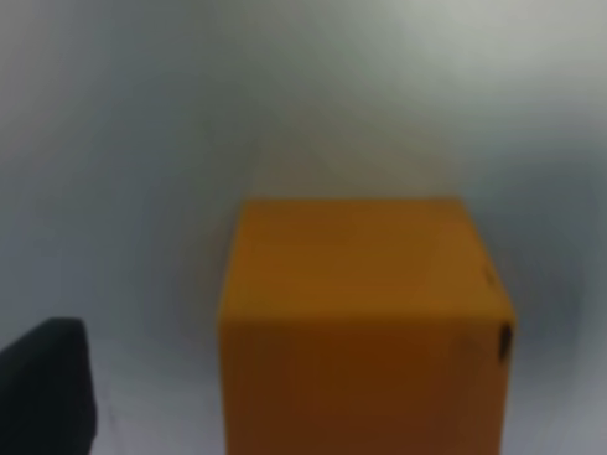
[request] What's the distance from the claw tips to the loose orange cube? (Unit: inches)
[reply] 0.6 inches
